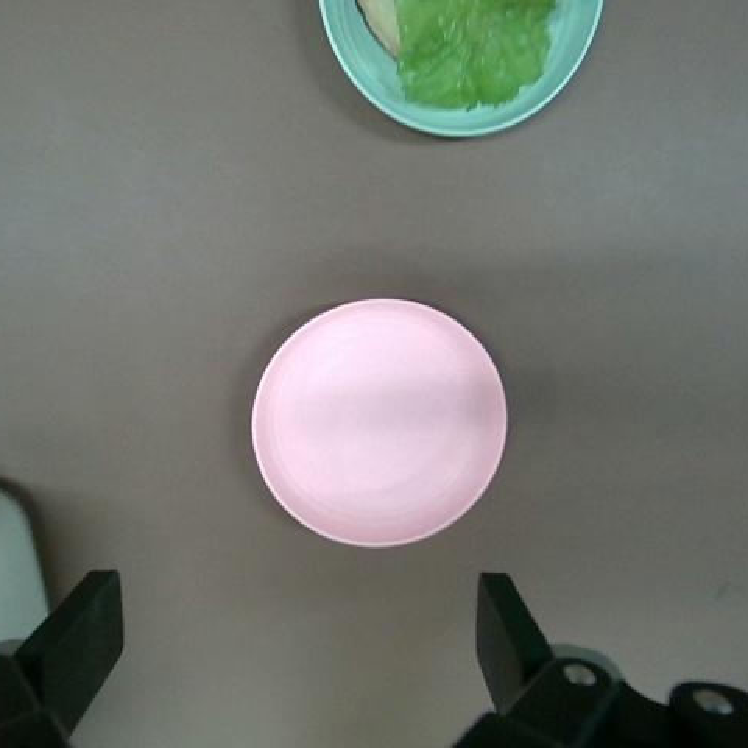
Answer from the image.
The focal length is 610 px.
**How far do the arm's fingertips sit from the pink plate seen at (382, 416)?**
The pink plate seen at (382, 416) is located 33.1 centimetres from the end effector's fingertips.

